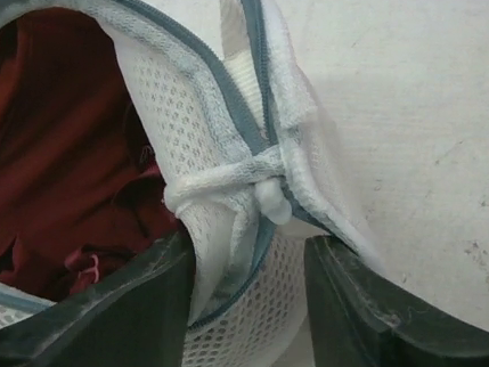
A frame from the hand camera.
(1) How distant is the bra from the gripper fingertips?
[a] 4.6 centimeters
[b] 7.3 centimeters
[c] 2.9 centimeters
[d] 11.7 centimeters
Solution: [d] 11.7 centimeters
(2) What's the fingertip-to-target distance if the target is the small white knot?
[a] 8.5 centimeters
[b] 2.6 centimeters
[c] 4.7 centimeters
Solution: [b] 2.6 centimeters
